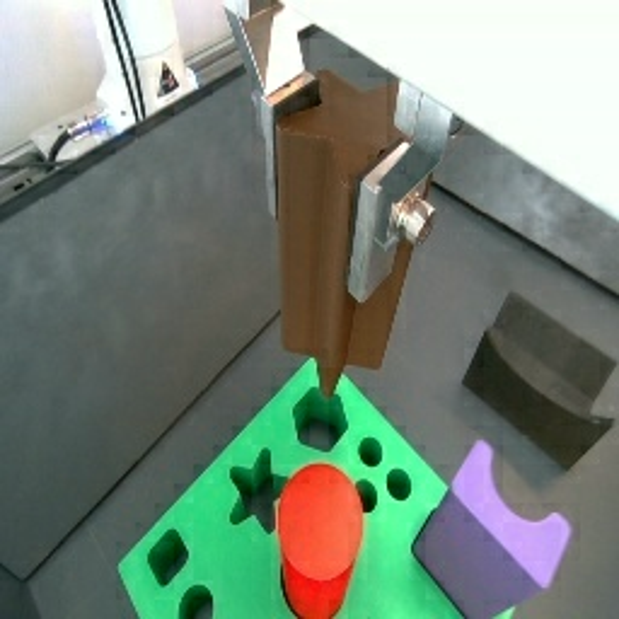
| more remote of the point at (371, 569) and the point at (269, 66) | the point at (371, 569) |
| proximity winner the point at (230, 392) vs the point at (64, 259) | the point at (64, 259) |
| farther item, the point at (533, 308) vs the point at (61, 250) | the point at (533, 308) |
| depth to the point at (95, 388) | 36.6 cm |
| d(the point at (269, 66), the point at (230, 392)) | 33.9 cm |
